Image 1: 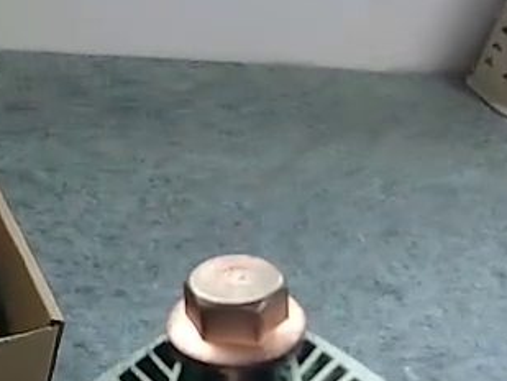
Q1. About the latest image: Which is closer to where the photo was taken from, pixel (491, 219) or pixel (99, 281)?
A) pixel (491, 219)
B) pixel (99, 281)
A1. B) pixel (99, 281)

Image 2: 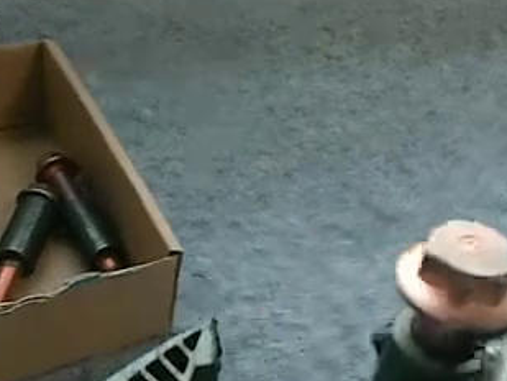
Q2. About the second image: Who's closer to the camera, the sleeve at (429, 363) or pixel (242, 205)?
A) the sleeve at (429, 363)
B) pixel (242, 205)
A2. A) the sleeve at (429, 363)

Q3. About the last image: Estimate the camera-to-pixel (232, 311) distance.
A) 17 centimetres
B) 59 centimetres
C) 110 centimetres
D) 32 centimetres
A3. D) 32 centimetres

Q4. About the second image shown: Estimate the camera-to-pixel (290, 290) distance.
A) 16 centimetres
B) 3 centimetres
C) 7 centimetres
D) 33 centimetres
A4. D) 33 centimetres

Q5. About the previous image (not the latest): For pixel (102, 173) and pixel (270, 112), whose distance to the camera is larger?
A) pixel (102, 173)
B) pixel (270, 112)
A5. B) pixel (270, 112)

